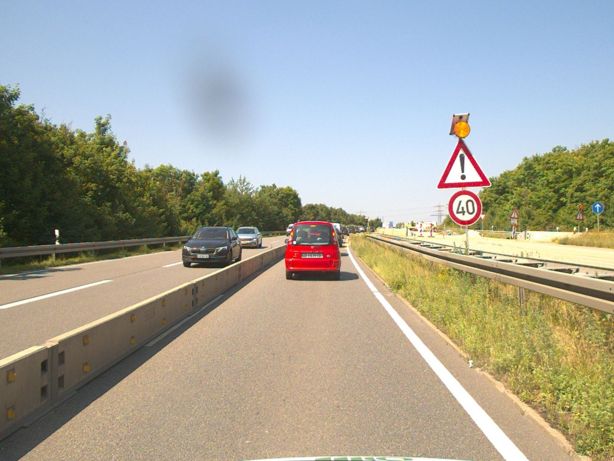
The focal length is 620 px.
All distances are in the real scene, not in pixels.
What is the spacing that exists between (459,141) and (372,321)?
497cm

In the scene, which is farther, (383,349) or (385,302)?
(385,302)

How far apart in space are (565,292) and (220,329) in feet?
16.1

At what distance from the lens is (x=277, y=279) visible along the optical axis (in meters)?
18.1

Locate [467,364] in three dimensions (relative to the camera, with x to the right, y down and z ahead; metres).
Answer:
(1.82, 1.44, 6.96)

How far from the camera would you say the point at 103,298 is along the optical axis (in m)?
13.3

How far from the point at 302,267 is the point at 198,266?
24.0ft

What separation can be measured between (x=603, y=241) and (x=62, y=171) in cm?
2868

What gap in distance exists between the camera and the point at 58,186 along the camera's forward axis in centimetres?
3169

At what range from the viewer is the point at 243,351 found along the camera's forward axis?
7.78 metres

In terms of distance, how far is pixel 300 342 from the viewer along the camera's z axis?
8.29 m

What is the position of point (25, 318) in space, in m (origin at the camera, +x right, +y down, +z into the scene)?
(-4.70, 1.40, 10.57)

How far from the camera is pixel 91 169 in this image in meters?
36.4

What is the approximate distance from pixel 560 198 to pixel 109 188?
55327 millimetres

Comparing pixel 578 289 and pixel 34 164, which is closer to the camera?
pixel 578 289

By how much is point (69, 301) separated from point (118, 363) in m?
6.19

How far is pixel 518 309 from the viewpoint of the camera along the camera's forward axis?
8472mm

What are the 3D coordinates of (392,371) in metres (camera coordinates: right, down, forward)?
(0.92, 1.44, 6.66)

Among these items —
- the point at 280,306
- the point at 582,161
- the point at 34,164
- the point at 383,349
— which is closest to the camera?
the point at 383,349

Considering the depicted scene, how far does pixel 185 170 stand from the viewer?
2615 inches

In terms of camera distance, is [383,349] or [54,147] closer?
[383,349]

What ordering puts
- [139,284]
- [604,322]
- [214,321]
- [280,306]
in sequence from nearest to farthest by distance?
1. [604,322]
2. [214,321]
3. [280,306]
4. [139,284]

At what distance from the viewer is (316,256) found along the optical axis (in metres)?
17.8
